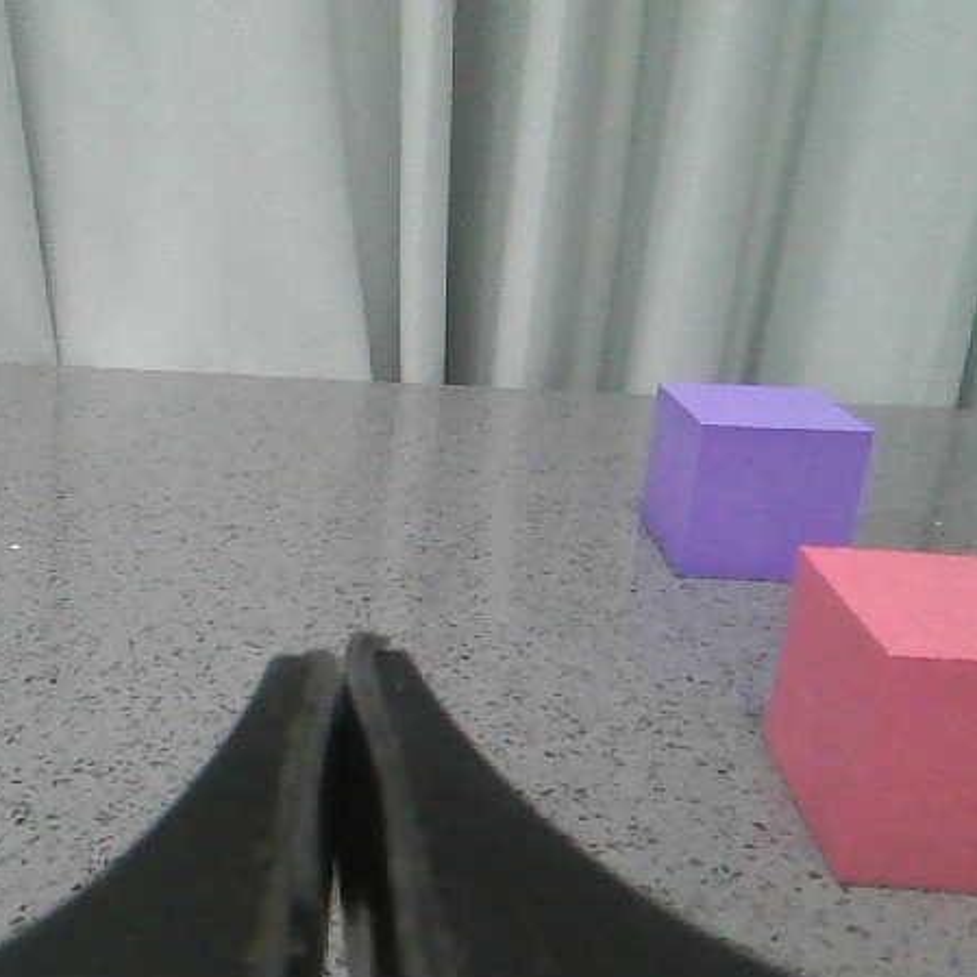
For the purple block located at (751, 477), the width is 8.0 cm.
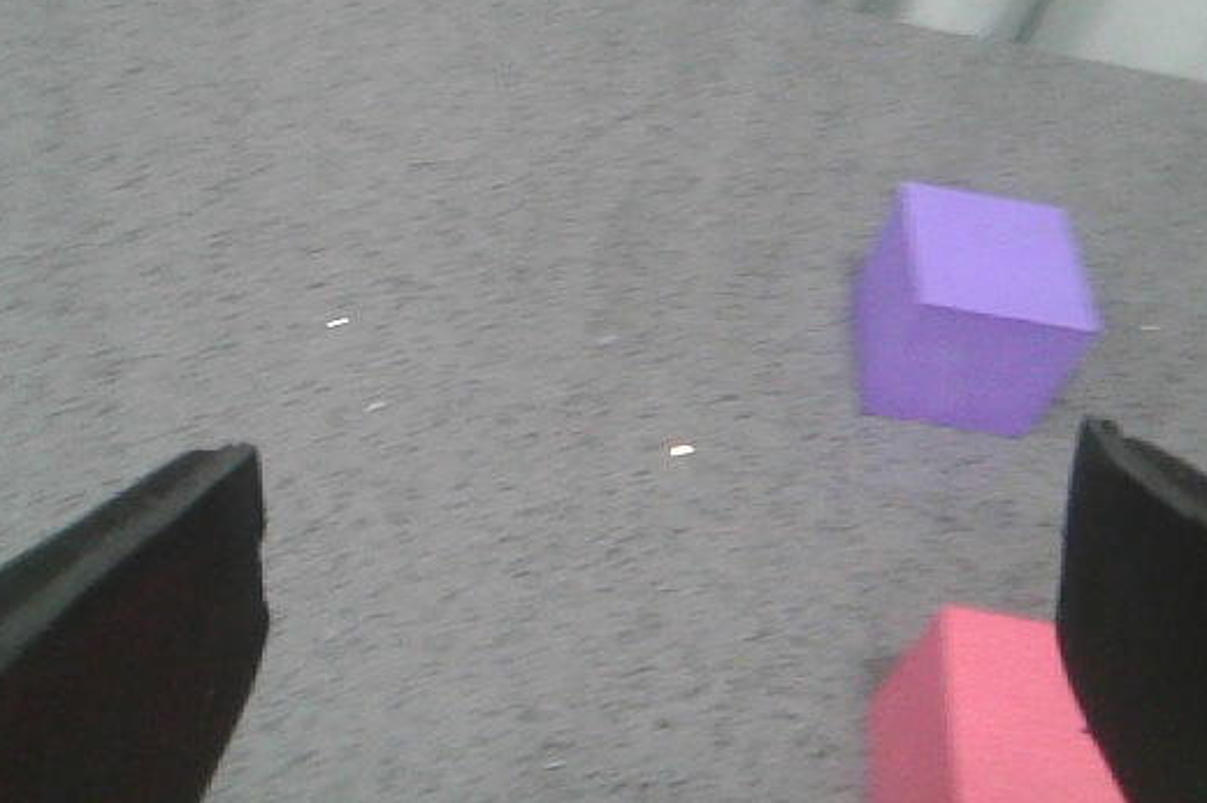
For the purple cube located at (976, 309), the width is 8.9 cm.
